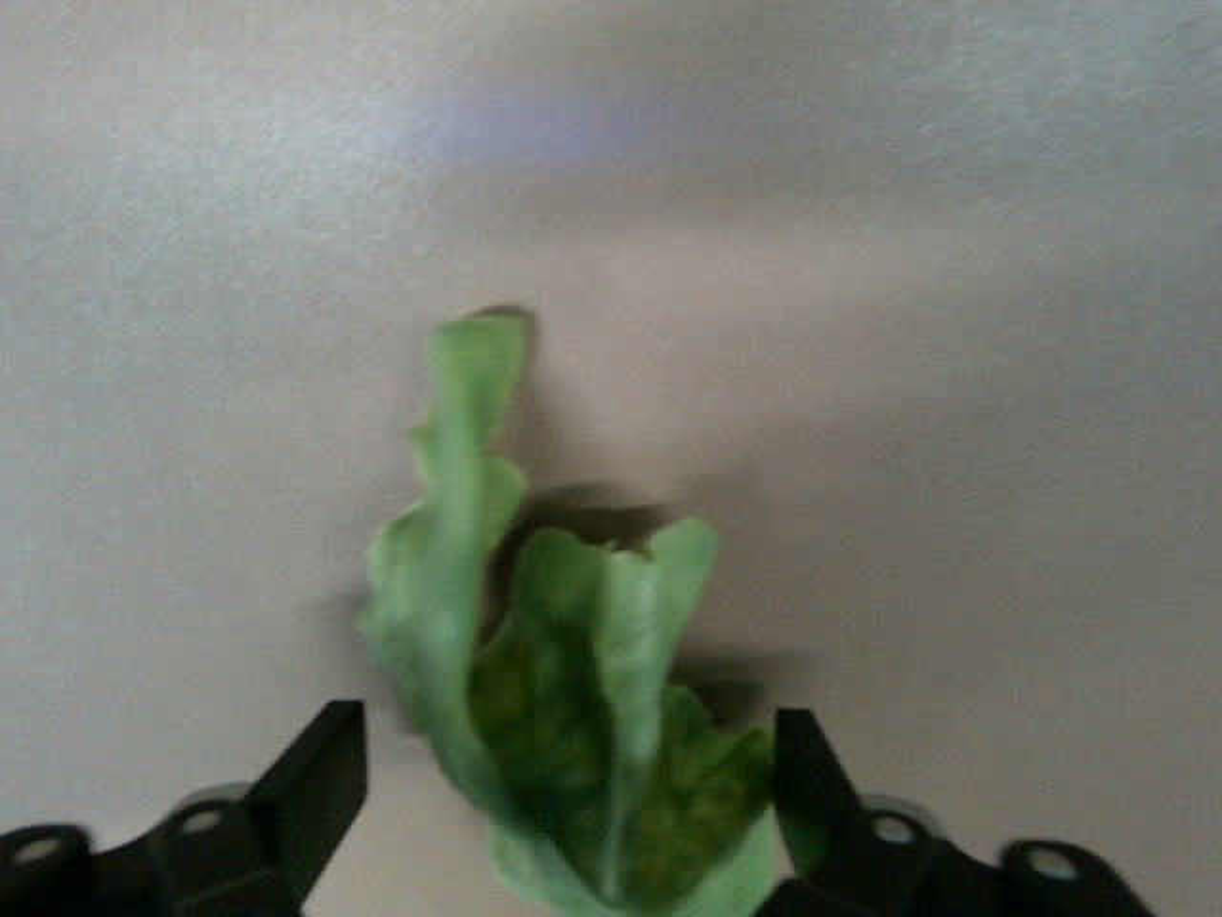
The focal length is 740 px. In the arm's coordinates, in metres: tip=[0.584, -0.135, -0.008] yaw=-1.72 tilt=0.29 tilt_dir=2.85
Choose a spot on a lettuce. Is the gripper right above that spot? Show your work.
Lettuce: pixel (554, 707)
Spot straight below the gripper: (570, 746)
Offset right in the picture: about 0.002 m
Offset up in the picture: about 0.035 m
Picture right, in the arm's axes = (cos(yaw), sin(yaw)) = (cos(-1.72), sin(-1.72)) = (-0.149, -0.989)
Picture up, in the arm's axes = (-sin(yaw), cos(yaw)) = (0.989, -0.149)
Move = offset right * picture right + offset up * picture up = 0.002 * (-0.149, -0.989) + 0.035 * (0.989, -0.149) = (0.034, -0.007) m
Target = tip + move = (0.584, -0.135) + (0.034, -0.007) = (0.618, -0.142) m
Length of the move = sqrt(0.034^2 + (-0.007)^2) = 0.035 m
Lined up (within 0.02 m)? 0.035 >= 0.02, so no
